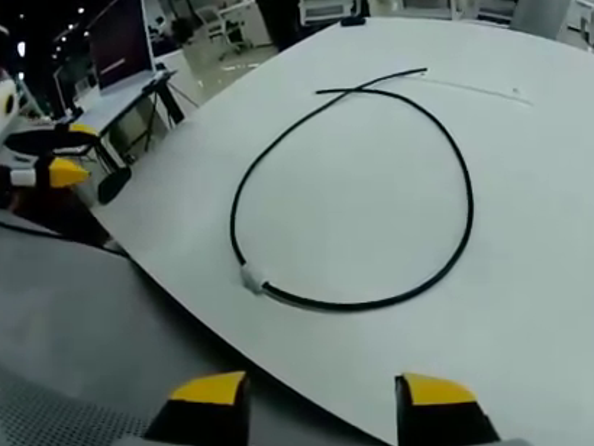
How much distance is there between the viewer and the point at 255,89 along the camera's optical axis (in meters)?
0.71

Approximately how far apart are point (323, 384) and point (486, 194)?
0.27 metres

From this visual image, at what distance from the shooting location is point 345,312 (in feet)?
0.88

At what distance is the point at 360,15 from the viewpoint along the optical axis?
8.609ft

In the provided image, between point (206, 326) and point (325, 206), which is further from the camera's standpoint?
point (325, 206)

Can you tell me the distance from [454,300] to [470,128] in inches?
11.32

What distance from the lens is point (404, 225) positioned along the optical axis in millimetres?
312

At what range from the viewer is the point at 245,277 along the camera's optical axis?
1.039 feet

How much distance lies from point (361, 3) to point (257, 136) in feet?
10.05

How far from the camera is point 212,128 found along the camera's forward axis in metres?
0.62

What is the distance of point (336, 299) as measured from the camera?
280 millimetres

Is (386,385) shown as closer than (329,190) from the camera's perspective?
Yes

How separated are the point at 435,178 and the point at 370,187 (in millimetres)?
82

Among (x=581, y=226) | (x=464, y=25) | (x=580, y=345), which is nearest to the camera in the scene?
(x=580, y=345)

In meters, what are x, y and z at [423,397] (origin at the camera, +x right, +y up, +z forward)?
(0.040, -0.056, 0.080)

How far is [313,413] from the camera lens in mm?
219

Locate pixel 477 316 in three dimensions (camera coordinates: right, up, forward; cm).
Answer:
(15.6, -8.0, 22.3)

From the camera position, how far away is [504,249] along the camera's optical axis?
0.25m

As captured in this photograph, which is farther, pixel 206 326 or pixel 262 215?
pixel 262 215

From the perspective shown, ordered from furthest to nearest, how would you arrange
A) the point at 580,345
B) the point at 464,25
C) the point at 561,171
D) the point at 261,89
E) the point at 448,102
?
the point at 464,25 → the point at 261,89 → the point at 448,102 → the point at 561,171 → the point at 580,345

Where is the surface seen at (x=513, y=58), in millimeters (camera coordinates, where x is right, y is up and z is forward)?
(520, 427, 537)

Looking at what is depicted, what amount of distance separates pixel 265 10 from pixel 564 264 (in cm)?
358.4

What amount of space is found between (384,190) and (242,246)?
0.18m
